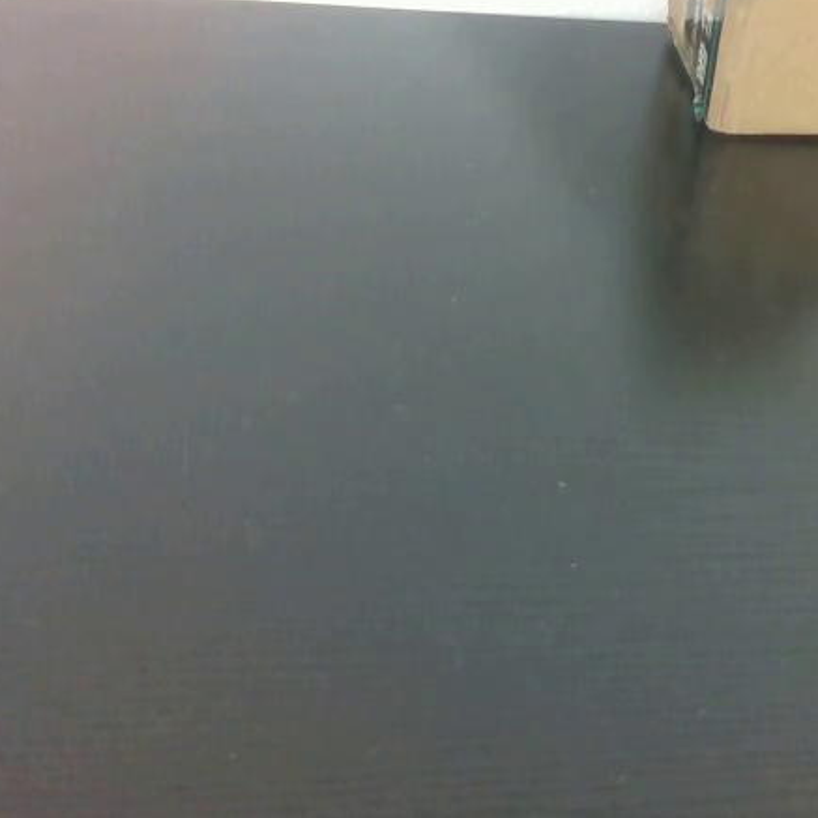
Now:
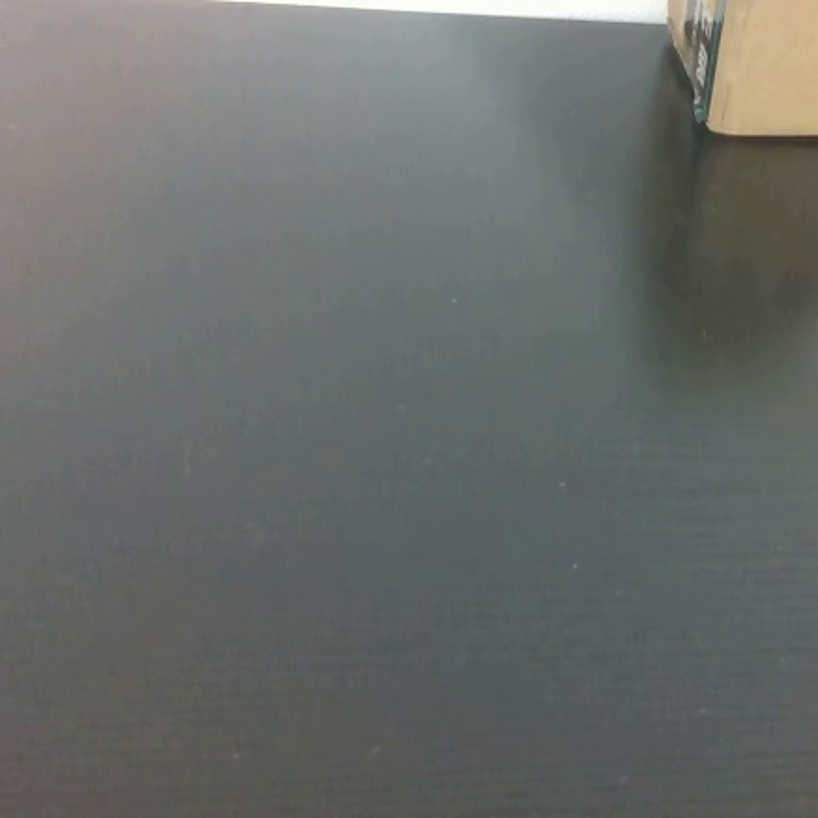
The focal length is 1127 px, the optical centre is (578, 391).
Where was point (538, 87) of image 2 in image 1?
[537, 85]
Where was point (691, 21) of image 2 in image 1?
[691, 20]
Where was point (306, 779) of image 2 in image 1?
[303, 779]
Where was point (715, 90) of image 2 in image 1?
[715, 89]
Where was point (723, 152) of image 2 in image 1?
[722, 151]
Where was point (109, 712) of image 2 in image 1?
[105, 710]
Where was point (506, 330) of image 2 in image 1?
[505, 328]
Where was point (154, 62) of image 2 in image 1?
[152, 59]
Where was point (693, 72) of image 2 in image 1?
[693, 70]
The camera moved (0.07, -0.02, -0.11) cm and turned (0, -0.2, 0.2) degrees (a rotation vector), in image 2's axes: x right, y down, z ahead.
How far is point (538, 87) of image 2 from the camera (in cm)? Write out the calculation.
In image 1: (537, 85)
Lens distortion: small
Corrected for the turn = (537, 85) rotated by (0, 0.2, -0.2) degrees = (540, 85)
Parallax in x = 540 - 538 = 2 px, too small to triangulate
Depth by eye ≈ 52.3 cm
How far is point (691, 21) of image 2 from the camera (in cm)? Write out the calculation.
In image 1: (691, 20)
Lens distortion: small
Corrected for the turn = (691, 20) rotated by (0, 0.2, -0.2) degrees = (694, 19)
Parallax in x = 694 - 691 = 3 px, too small to triangulate
Depth by eye ≈ 51.3 cm
